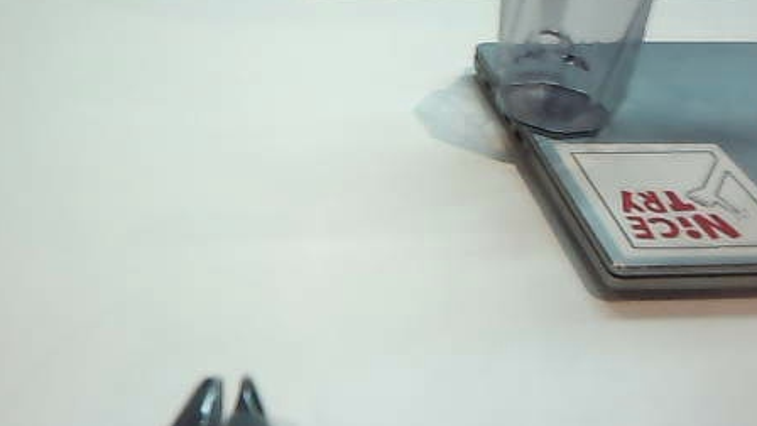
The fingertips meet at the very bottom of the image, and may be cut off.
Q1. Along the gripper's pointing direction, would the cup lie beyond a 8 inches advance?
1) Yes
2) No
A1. 1) Yes

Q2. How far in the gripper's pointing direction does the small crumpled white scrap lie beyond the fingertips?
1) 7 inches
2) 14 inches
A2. 2) 14 inches

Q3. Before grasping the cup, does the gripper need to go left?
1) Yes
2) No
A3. 2) No

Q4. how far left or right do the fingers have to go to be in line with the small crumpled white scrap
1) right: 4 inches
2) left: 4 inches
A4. 1) right: 4 inches

